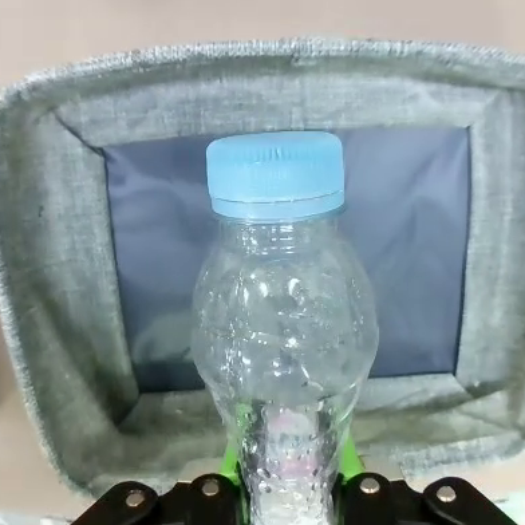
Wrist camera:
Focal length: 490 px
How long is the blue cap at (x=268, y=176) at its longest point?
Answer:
around 2.8 cm
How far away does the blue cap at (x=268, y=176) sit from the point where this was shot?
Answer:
around 9.2 cm
